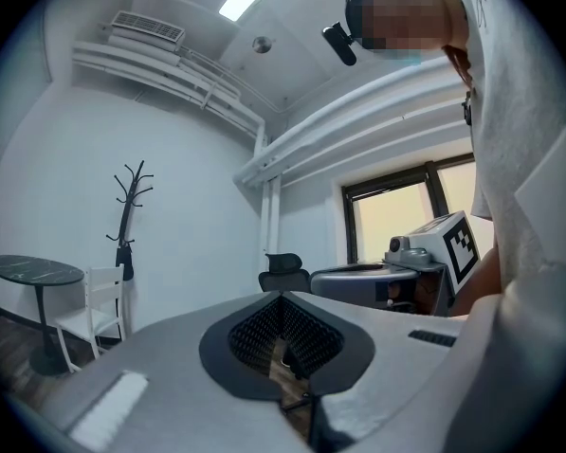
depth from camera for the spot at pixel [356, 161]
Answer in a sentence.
That's 1.21 m.
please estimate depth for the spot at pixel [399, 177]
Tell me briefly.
Approximately 1.13 m.
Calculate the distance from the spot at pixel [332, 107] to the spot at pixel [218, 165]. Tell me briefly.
Approximately 1.48 m.
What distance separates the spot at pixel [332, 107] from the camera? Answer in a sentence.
That's 0.82 m.
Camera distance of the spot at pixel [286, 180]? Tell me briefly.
About 1.85 m from the camera.
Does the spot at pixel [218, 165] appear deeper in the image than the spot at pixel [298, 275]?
yes
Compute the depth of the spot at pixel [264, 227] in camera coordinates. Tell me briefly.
Approximately 1.68 m.
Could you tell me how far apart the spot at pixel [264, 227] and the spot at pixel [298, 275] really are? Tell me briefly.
Best guess: 0.74 m.
